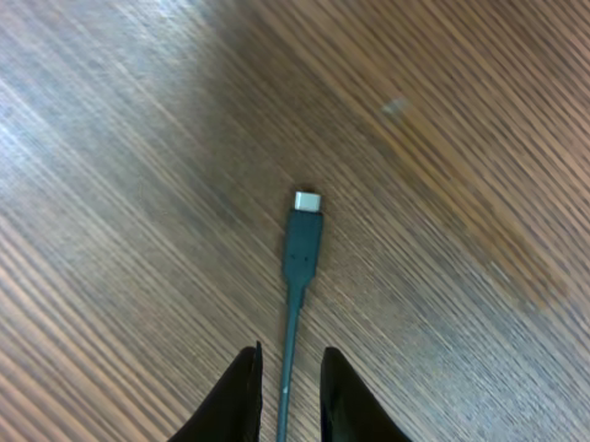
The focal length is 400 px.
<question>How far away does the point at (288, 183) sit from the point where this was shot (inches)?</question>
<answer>Its depth is about 5.5 in.</answer>
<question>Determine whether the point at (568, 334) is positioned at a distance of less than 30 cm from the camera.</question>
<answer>Yes.</answer>
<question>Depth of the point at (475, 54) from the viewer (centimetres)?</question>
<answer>Close to 12.8 cm.</answer>
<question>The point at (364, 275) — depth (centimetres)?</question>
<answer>Depth: 14.2 cm.</answer>
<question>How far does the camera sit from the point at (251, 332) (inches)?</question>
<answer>Its depth is about 5.9 in.</answer>
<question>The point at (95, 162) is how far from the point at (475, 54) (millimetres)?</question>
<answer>They're about 135 mm apart.</answer>
